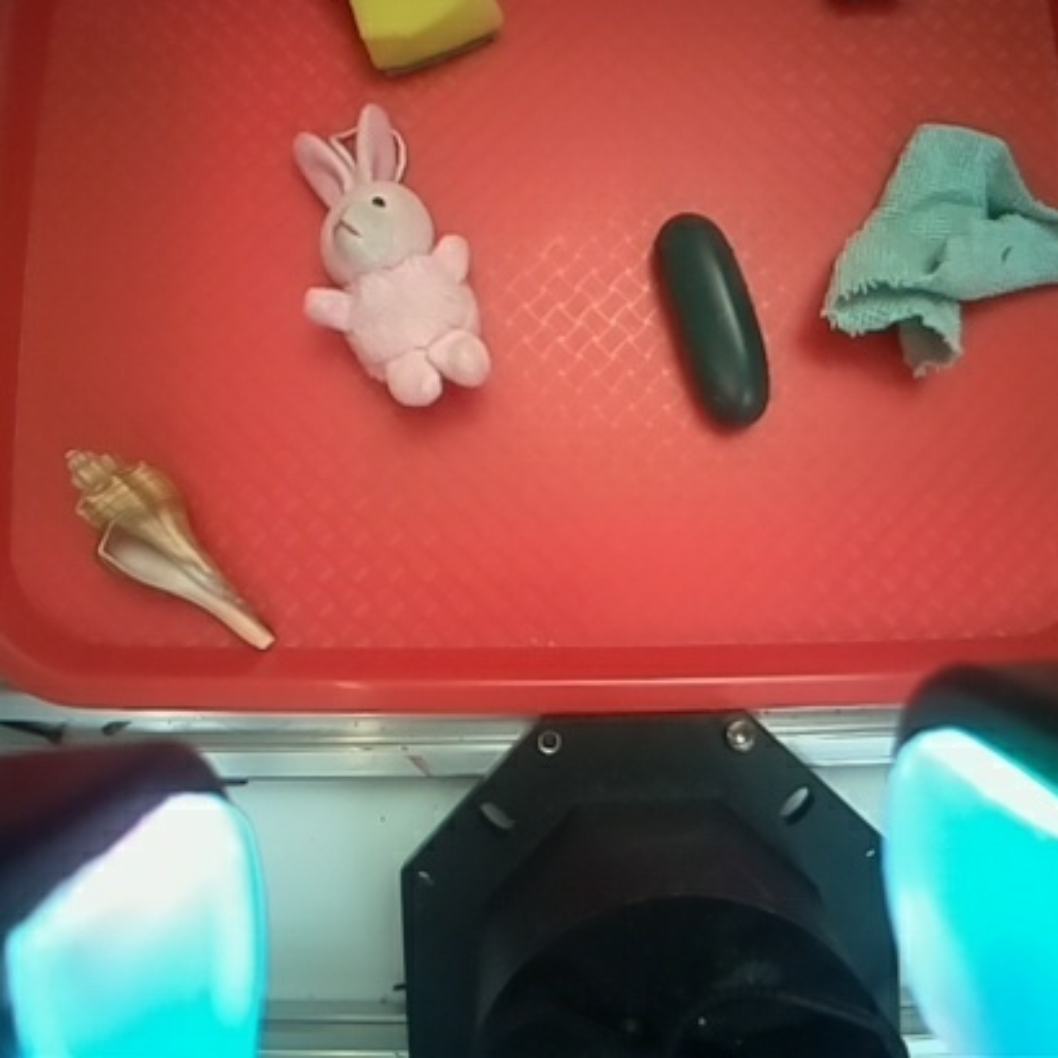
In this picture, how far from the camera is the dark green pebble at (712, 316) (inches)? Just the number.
10.4

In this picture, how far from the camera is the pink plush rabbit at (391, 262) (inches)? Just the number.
9.9

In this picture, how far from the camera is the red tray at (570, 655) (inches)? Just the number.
10.6

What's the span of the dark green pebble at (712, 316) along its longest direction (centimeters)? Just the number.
7.0

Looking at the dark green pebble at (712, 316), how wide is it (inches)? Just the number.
0.9

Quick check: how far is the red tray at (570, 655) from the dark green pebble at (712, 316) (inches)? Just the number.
4.5

